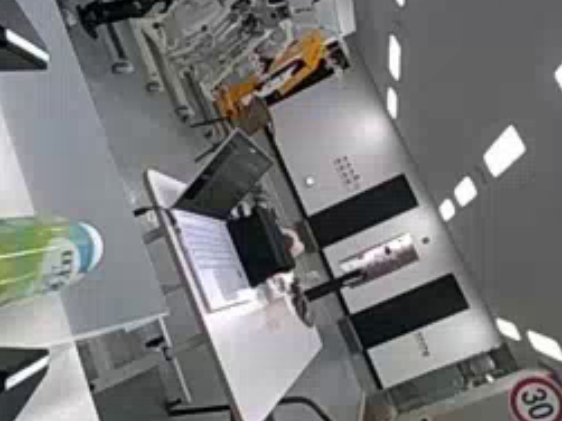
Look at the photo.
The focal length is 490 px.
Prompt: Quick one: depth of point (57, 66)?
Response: about 46.0 cm

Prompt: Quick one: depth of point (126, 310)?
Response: about 40.7 cm

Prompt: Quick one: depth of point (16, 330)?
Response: about 35.6 cm

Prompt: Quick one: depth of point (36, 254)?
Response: about 27.5 cm

